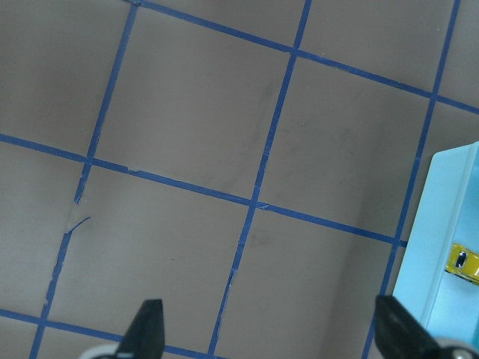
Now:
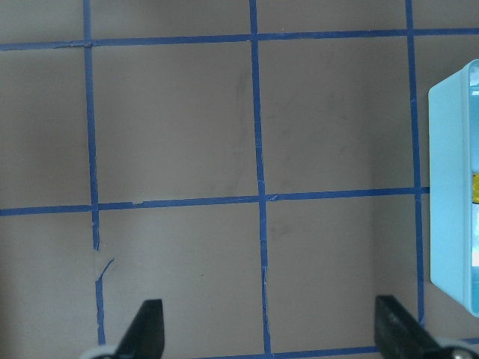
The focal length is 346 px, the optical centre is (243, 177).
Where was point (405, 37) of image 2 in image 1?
[428, 99]
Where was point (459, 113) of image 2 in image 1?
[457, 183]
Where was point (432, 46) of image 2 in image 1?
[449, 116]
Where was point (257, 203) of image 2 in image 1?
[246, 207]
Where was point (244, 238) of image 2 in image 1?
[224, 236]
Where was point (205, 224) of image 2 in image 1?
[191, 211]
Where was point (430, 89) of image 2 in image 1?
[436, 153]
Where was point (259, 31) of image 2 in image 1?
[300, 48]
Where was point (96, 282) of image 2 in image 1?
[64, 234]
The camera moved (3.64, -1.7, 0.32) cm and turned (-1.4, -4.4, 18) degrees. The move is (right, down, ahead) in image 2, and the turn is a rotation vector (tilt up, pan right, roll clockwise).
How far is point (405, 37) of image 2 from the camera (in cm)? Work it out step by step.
In image 1: (428, 99)
Lens distortion: small
Without the rotation = (428, 99) rotated by (1.4, 4.4, -18) degrees = (428, 26)
Shift in x = 428 - 405 = 23 px
Pixels from centre = 428 - 243 = 185 px
Depth = (focal length × move right - pixels from centre × move ahead) / shift = (346 × 3.64 - 185 × 0.32) / 23 = (1259.44 - 59.2) / 23 = 1200.24 / 23 = 52.2 cm
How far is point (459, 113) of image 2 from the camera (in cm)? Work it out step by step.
In image 1: (457, 183)
Lens distortion: small
Without the rotation = (457, 183) rotated by (1.4, 4.4, -18) degrees = (485, 100)
Shift in x = 485 - 459 = 26 px
Pixels from centre = 485 - 243 = 242 px
Depth = (focal length × move right - pixels from centre × move ahead) / shift = (346 × 3.64 - 242 × 0.32) / 26 = (1259.44 - 77.44) / 26 = 1182 / 26 = 45.5 cm
